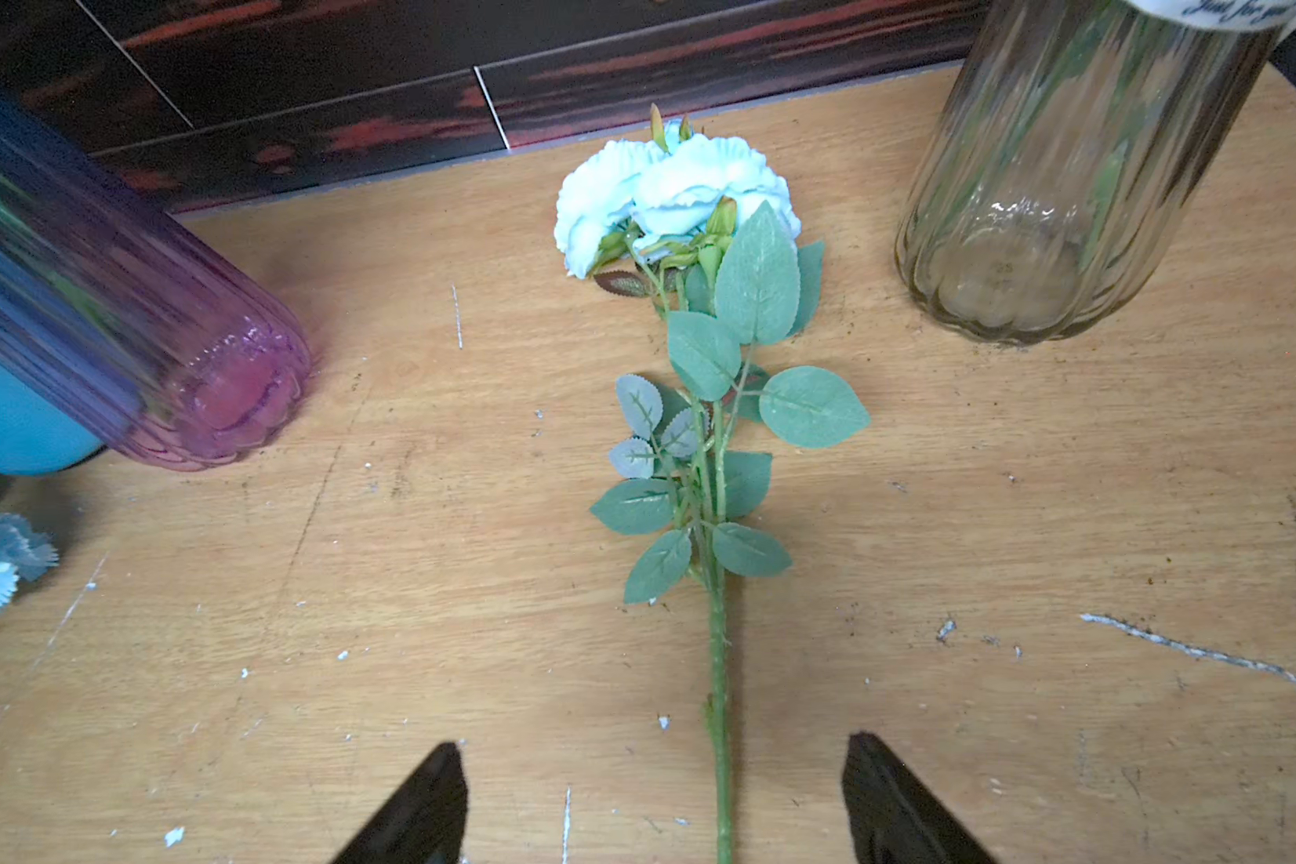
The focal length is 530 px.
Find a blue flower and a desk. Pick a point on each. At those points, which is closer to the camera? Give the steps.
Blue flower: pixel (677, 194), depth ≈ 22.8 cm
Desk: pixel (1021, 570), depth ≈ 19.6 cm
Comparison: 19.6 < 22.8
Closer: desk
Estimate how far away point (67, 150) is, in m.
0.225
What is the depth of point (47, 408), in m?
0.274
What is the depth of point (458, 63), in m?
0.359
